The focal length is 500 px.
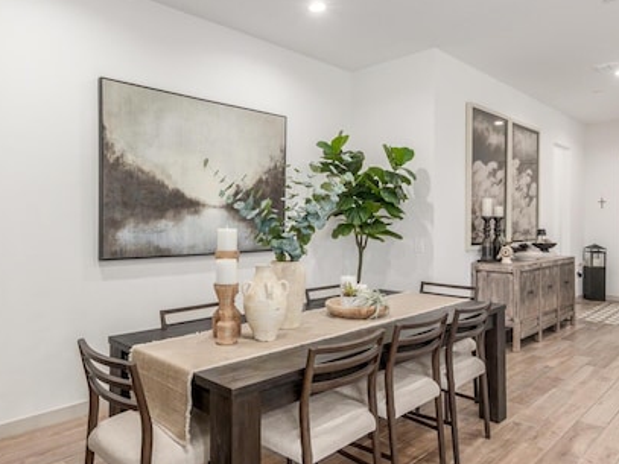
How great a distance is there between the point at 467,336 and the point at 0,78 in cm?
300

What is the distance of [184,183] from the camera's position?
3.59m

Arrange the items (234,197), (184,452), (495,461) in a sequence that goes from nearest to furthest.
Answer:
(184,452) → (495,461) → (234,197)

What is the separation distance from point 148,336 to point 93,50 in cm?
196

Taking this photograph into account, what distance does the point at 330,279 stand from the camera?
500cm

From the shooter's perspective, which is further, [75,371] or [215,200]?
[215,200]

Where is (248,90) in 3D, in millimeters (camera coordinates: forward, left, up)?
(4124, 517, 1188)

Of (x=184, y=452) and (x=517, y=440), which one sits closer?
(x=184, y=452)

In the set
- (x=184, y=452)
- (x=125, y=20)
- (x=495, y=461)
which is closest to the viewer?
(x=184, y=452)

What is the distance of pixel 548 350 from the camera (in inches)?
198

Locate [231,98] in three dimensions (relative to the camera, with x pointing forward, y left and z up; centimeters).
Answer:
(398, 63, 109)

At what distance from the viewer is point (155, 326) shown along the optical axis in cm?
354

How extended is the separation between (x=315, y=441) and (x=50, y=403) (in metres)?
1.94

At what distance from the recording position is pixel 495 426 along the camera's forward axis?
3.21 meters

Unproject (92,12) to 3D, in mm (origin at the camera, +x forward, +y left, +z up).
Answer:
(3112, 1421, 1430)

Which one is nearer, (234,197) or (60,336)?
(60,336)

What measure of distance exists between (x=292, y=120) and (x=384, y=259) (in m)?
1.63

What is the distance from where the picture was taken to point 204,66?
3770 millimetres

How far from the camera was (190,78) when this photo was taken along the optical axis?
367 centimetres

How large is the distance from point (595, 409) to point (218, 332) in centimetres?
277

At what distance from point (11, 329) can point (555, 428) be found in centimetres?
331

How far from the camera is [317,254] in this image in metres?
4.84

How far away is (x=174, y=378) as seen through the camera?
6.07ft
